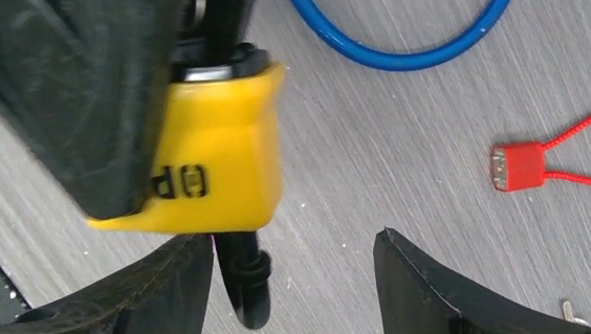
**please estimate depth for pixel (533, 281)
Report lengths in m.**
0.360 m.

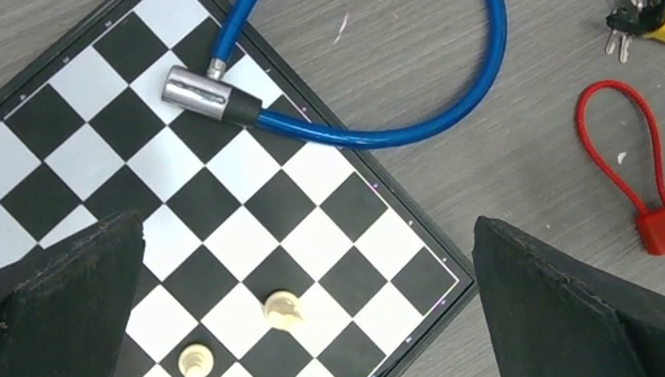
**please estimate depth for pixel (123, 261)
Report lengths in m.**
0.135 m.

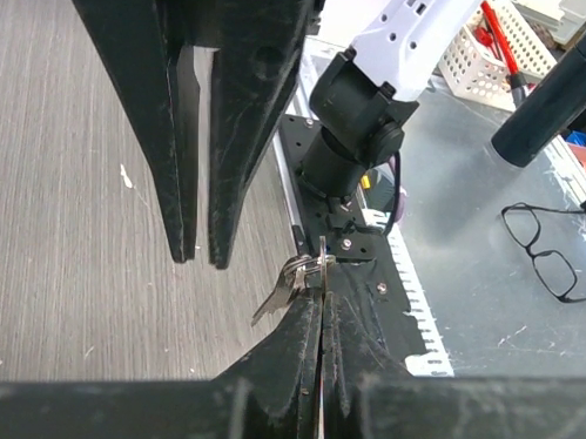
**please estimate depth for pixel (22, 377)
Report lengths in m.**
0.326 m.

